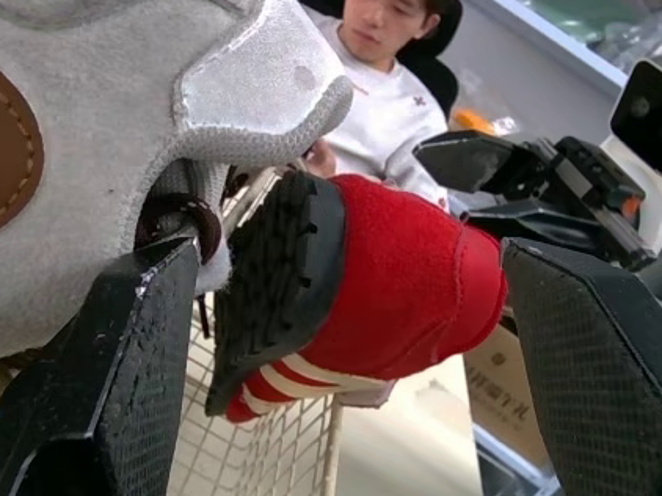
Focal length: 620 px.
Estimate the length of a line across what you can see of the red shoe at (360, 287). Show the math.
Actual size ≈ 5.9 cm
Opposite edges: (352, 390), (370, 181)
Size in pixels = √((370 - 352)² + (390 - 181)²) = 210 px
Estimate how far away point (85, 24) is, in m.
0.093
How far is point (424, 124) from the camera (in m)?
1.217
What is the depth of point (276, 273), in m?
0.162
